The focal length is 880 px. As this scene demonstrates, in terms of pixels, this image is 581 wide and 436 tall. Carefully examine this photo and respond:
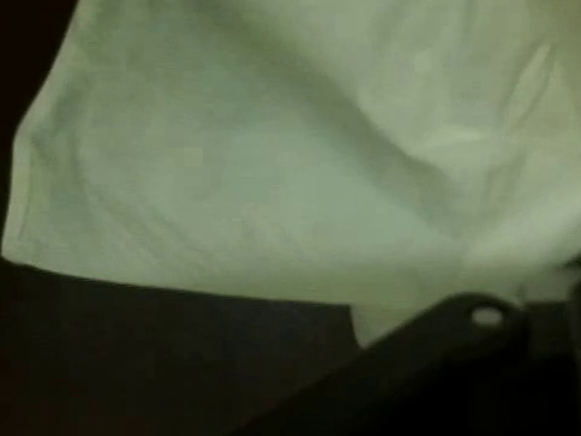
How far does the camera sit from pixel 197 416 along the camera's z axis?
0.827ft

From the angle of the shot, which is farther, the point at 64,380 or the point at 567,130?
the point at 64,380

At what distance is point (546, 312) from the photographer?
0.128 meters

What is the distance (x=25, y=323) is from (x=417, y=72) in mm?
139

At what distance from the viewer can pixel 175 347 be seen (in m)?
0.240

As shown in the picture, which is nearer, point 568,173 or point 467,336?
point 467,336

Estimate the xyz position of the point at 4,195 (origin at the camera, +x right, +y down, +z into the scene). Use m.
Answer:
(-0.068, -0.006, 0.231)

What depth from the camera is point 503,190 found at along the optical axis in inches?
5.88

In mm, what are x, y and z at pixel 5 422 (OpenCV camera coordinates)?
(-77, 56, 271)

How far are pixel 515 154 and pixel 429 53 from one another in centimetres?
2.4

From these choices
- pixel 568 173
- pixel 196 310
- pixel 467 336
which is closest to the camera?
pixel 467 336

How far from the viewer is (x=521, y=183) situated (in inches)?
5.84

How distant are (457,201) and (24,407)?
0.160 meters

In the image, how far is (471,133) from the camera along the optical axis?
15.3 cm

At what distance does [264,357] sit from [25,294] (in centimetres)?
6.3

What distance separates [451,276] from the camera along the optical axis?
15.5 cm

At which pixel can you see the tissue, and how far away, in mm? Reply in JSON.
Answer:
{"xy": [357, 29], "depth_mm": 161}

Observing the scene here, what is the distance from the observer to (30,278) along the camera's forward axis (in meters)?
0.241
